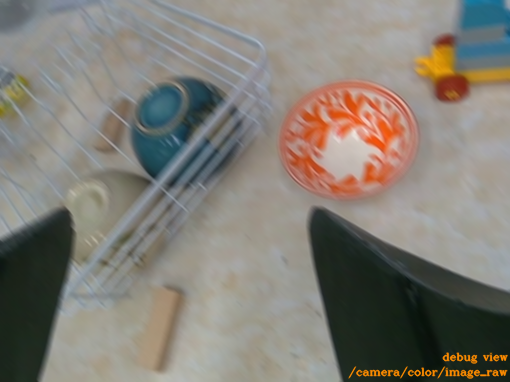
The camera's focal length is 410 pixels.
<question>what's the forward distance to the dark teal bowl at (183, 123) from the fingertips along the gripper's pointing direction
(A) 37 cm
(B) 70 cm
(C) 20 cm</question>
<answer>C</answer>
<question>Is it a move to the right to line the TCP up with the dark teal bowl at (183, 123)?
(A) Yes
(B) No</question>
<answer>B</answer>
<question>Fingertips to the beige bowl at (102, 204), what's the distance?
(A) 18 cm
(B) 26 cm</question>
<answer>B</answer>
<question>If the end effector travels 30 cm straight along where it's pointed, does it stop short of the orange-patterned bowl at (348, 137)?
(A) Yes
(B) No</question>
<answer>B</answer>
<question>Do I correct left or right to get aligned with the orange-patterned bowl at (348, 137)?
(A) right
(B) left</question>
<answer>A</answer>
